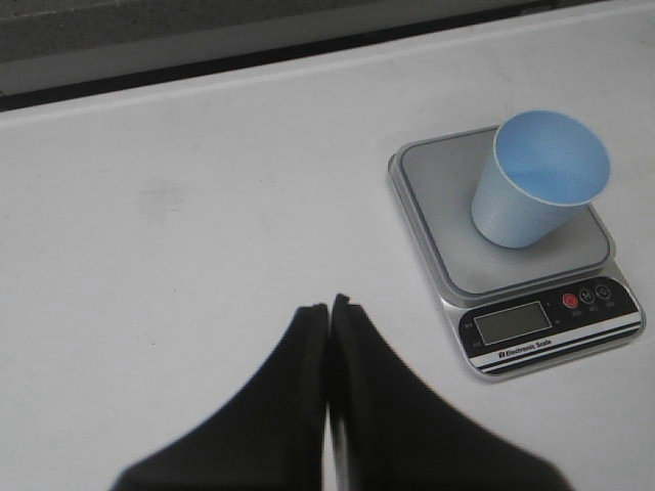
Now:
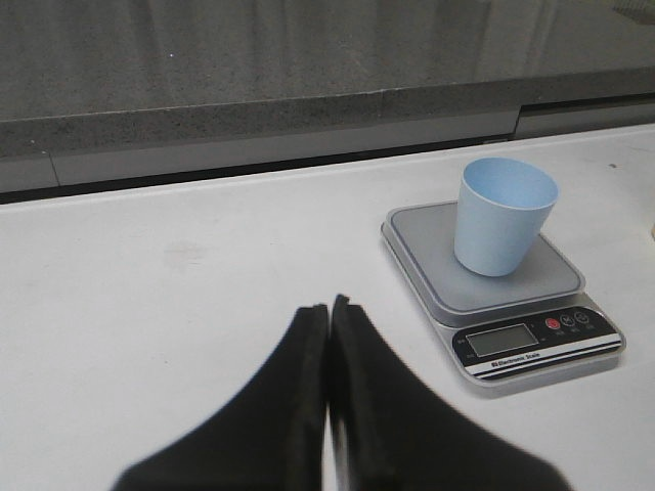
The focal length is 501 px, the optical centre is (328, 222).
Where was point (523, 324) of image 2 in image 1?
[538, 302]
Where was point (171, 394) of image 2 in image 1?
[161, 383]
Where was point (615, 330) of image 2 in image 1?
[637, 308]
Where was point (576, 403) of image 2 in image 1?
[580, 390]
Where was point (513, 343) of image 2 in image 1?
[524, 327]
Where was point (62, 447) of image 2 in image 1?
[57, 447]
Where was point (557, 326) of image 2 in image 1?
[574, 304]
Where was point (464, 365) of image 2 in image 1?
[469, 356]
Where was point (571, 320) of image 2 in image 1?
[591, 296]
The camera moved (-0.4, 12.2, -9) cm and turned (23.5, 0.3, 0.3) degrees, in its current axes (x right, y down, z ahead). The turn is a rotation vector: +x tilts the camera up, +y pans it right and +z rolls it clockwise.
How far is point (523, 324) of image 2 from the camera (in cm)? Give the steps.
Match in image 1: (538, 302)
Lens distortion: small
Corrected for the turn = (538, 302) rotated by (-23.5, -0.3, -0.3) degrees = (572, 540)
Disparity in y = 540 - 324 = 216 px
Pixels from centre = 540 - 222 = 318 px
Depth = (focal length * move down - pixels from centre * move ahead) / disparity = (501 * 12.2 - 318 * (-9)) / 216 = (6112.2 - (-2862)) / 216 = 8974.2 / 216 = 41.5 cm
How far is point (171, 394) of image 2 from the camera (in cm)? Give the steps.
Match in image 1: (161, 383)
Lens distortion: small
Corrected for the turn = (161, 383) rotated by (-23.5, -0.3, -0.3) degrees = (114, 664)
Disparity in y = 664 - 394 = 270 px
Pixels from centre = 664 - 222 = 442 px
Depth = (focal length * move down - pixels from centre * move ahead) / disparity = (501 * 12.2 - 442 * (-9)) / 270 = (6112.2 - (-3978)) / 270 = 10090.2 / 270 = 37.4 cm
